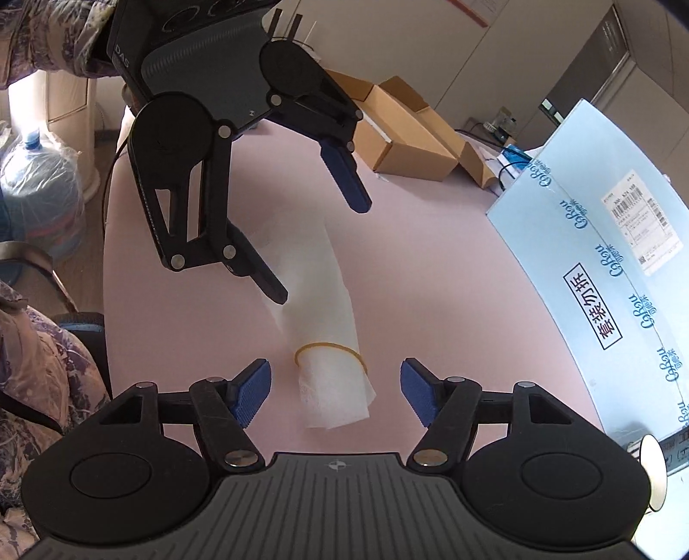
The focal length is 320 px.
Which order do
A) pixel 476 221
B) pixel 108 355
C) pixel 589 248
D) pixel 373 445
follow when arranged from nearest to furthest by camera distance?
pixel 108 355 < pixel 373 445 < pixel 589 248 < pixel 476 221

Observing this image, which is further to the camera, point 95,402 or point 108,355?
point 95,402

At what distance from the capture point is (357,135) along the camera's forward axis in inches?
16.45

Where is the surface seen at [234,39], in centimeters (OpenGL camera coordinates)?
(-5.4, 13.5, -13.0)

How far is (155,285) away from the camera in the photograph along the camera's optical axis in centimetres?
19.7

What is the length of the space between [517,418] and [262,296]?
19.0 centimetres

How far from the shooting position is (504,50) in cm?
157.8

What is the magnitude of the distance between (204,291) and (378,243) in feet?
0.587

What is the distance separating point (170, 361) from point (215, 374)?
2.9 centimetres

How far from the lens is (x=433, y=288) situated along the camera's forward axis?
0.315 metres

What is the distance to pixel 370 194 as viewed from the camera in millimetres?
372

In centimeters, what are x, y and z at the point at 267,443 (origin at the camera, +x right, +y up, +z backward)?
(-3.8, -8.9, -16.6)

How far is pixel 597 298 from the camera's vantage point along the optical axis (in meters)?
0.343

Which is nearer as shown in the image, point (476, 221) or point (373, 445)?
point (373, 445)

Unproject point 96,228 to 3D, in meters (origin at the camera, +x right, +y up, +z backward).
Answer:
(-0.908, 0.228, -0.972)

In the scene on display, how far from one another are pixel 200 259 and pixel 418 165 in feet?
1.248

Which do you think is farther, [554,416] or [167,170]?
[167,170]

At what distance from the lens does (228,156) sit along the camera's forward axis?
5.80 inches

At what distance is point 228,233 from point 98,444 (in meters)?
0.126

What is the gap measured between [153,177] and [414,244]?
0.282 m

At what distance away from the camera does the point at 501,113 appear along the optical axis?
2.119m

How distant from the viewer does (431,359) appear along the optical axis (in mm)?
257

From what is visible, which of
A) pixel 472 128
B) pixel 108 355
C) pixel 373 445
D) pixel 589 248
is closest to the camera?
pixel 108 355
